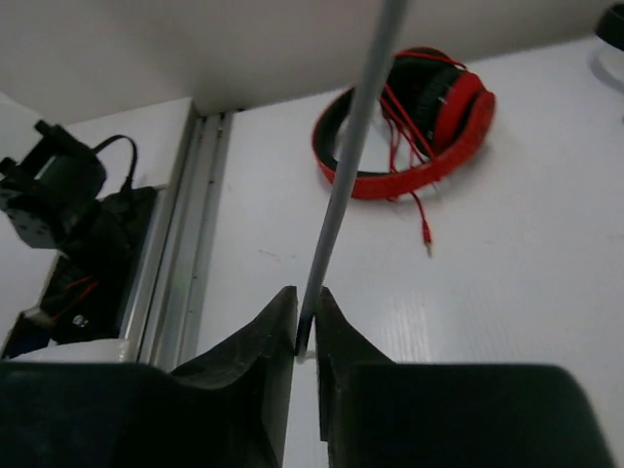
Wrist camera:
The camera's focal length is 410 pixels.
Tell me the sideways offset of the earcup at (427,107) relative to the end effector. In centimetres, please. Answer: Right: 10.4cm
find the forward offset of the earcup at (427,107) from the fingertips along the gripper's pointing direction
In centimetres, please. Answer: 26.0cm
